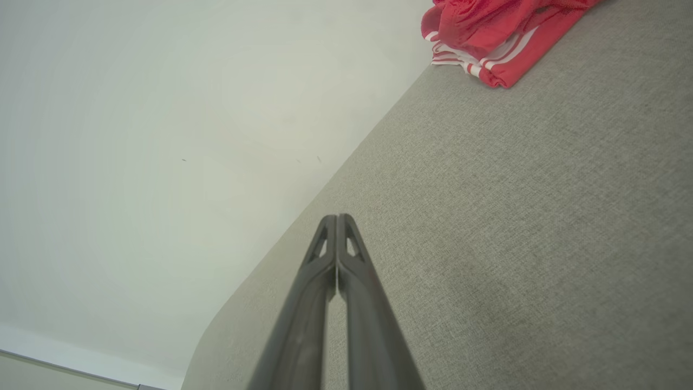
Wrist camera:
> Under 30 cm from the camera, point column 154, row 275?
no
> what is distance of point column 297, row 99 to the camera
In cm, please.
~57.2 cm
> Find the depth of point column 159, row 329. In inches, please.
~34.2 in
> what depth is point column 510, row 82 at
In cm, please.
~23.6 cm
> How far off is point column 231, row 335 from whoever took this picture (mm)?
~493 mm
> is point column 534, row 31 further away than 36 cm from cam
no
